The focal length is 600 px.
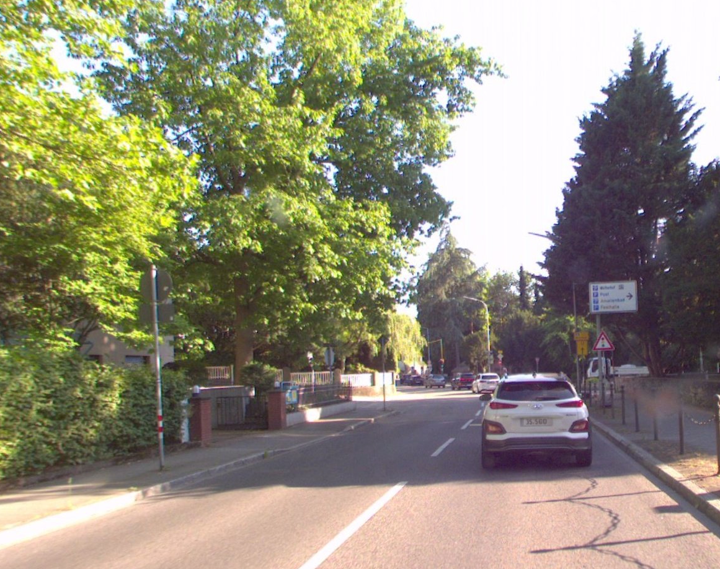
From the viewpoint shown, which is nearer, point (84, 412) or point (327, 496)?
point (327, 496)

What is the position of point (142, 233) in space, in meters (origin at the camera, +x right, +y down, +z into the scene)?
(-3.78, -0.84, 12.83)

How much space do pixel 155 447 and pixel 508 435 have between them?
27.2 feet

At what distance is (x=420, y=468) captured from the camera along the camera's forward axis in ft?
32.1

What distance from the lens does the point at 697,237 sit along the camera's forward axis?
2235 cm

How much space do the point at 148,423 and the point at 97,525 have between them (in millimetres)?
5699

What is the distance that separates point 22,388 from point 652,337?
2598 centimetres

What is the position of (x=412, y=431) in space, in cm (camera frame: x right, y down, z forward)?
(154, 413, 1705)

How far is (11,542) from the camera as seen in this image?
7.14m

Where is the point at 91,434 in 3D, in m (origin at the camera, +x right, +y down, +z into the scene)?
(-4.46, 2.65, 11.73)

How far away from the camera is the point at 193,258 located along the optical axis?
73.9 feet

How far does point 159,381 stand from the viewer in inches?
535

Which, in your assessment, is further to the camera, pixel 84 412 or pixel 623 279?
pixel 623 279

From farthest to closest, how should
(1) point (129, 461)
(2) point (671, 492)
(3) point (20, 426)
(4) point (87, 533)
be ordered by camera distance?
1. (1) point (129, 461)
2. (3) point (20, 426)
3. (4) point (87, 533)
4. (2) point (671, 492)

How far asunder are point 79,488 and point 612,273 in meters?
23.0

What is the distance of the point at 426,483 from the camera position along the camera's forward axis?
8268mm

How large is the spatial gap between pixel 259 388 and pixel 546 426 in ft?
42.3

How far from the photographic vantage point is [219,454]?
1340 cm

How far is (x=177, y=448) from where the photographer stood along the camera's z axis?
14.0 meters

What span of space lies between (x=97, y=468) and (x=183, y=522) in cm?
513

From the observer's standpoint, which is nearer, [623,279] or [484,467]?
[484,467]

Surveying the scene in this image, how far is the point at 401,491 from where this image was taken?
7.87m

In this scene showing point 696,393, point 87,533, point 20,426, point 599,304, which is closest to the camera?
point 87,533
